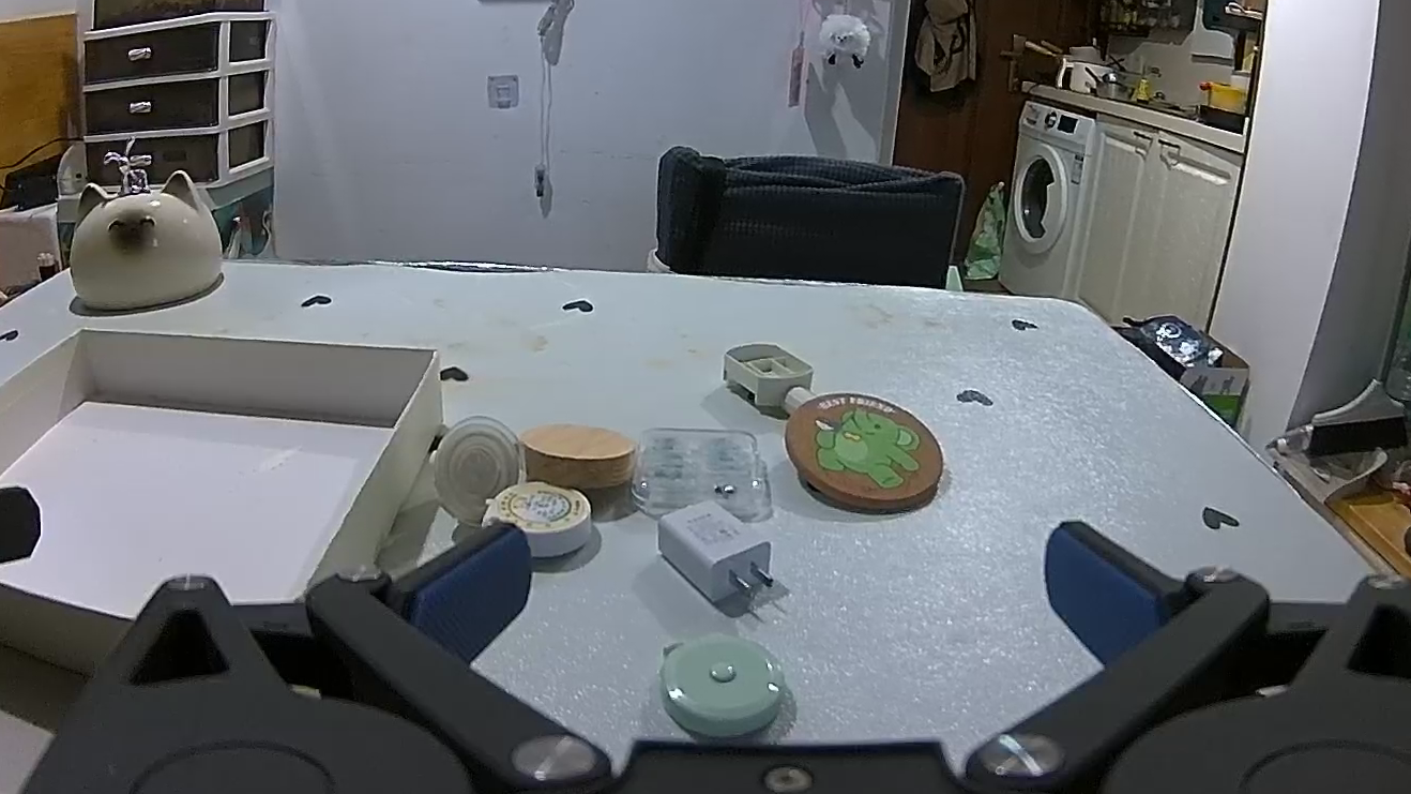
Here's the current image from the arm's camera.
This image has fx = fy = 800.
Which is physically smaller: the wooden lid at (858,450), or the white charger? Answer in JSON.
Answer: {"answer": "white charger"}
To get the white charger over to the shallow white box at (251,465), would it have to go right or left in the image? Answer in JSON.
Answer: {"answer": "left"}
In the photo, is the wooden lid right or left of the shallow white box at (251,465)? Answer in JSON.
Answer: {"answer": "right"}
